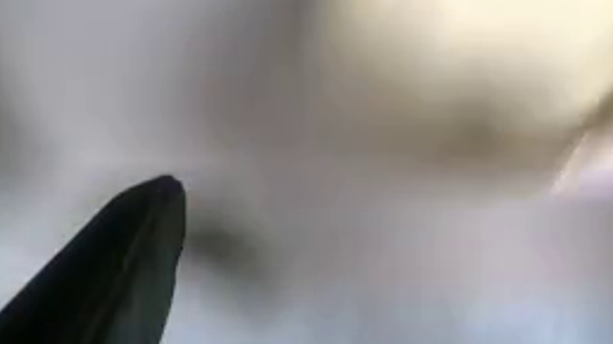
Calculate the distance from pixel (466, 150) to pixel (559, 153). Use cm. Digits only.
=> 3.6
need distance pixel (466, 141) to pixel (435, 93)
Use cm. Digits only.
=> 2.3
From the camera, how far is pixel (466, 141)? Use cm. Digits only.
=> 30.3
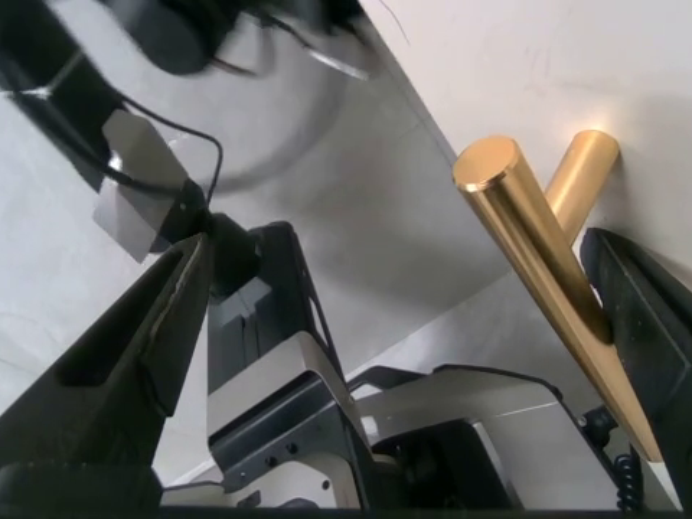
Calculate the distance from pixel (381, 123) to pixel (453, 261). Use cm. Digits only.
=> 31.0
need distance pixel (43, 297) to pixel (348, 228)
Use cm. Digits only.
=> 48.8
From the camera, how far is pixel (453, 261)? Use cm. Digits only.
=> 86.9
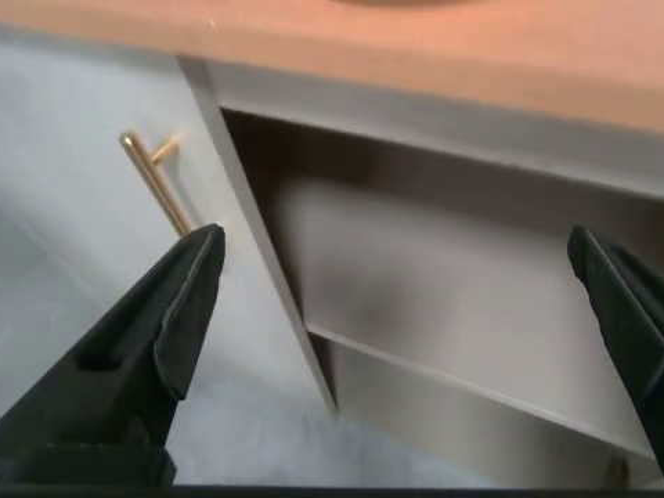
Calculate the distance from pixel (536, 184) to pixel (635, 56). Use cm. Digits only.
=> 42.2
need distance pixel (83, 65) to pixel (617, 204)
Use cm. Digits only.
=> 55.4
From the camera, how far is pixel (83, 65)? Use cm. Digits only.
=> 29.2
